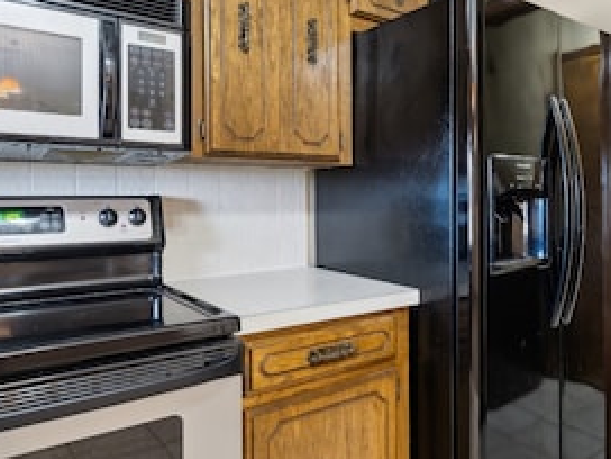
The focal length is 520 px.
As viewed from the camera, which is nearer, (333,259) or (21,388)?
(21,388)

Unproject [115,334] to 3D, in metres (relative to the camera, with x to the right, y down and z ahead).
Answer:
(-0.36, 0.20, 1.12)

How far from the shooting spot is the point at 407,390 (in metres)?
1.56

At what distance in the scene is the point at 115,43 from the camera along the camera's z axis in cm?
133

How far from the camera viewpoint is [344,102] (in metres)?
1.74

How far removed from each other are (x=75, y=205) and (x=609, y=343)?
5.89 feet

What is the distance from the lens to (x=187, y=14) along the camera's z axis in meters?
1.43

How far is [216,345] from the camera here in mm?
1204

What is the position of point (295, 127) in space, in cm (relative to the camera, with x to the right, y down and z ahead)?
(-1, -33, 166)

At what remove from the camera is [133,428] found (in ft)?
3.67

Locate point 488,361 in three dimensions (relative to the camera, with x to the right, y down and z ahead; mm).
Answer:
(527, 366, 1413)

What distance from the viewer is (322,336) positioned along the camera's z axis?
1.38 metres

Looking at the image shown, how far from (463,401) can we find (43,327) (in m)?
1.04

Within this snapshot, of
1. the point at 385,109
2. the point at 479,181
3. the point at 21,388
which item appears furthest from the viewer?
the point at 385,109

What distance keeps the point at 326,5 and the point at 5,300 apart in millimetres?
1244

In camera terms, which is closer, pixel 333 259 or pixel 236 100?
pixel 236 100

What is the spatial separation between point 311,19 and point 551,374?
1383 mm

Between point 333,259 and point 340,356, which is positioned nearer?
point 340,356

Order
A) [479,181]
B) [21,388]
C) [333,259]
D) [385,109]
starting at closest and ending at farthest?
[21,388], [479,181], [385,109], [333,259]

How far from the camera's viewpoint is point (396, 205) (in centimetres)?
161

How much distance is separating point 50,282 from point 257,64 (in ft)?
2.68

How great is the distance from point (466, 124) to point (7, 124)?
1.09m

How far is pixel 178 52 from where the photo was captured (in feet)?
4.64
